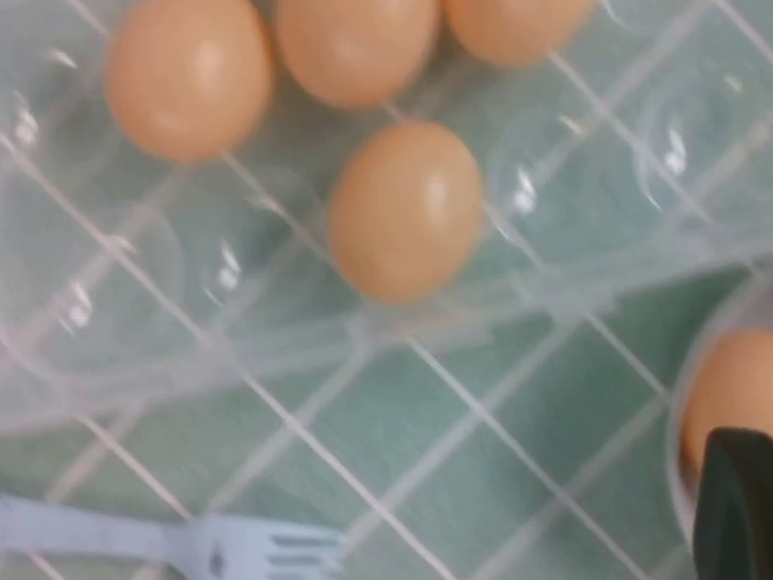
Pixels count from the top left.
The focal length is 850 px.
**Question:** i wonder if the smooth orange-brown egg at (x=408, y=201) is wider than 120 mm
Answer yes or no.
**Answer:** no

